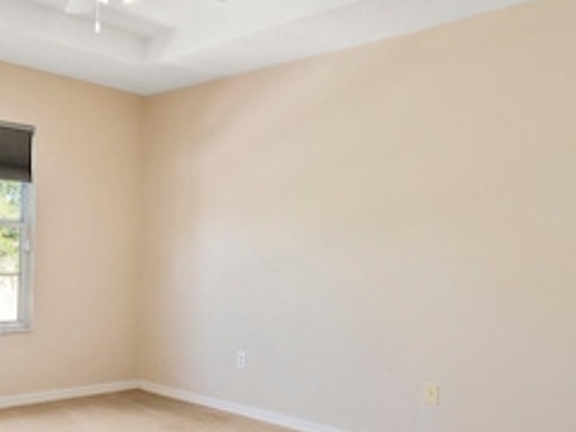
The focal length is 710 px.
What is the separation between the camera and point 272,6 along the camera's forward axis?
164 inches

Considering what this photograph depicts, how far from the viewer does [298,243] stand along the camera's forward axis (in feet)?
15.7

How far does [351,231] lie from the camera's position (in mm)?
4561

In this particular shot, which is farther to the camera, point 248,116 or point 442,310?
point 248,116

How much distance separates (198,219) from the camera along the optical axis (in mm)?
5313

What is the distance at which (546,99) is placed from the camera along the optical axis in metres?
3.96

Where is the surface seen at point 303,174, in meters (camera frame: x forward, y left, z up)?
(4.78, -0.06, 0.27)

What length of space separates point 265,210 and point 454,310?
1418mm

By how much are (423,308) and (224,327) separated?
148cm

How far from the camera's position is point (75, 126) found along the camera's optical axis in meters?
5.14

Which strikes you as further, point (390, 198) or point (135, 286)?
point (135, 286)

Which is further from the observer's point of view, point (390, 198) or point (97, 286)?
point (97, 286)

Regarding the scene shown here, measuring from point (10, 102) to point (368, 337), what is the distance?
9.21 feet

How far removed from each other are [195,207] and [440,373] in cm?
211

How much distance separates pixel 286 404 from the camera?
15.5 feet

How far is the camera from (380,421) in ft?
14.2

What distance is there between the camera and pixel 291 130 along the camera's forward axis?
191 inches

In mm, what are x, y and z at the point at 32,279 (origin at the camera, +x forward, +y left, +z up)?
(4806, 1822, -454)

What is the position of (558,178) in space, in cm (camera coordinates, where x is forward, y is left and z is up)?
(391, -125, 17)

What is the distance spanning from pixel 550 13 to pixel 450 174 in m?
0.90

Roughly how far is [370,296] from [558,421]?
114 centimetres
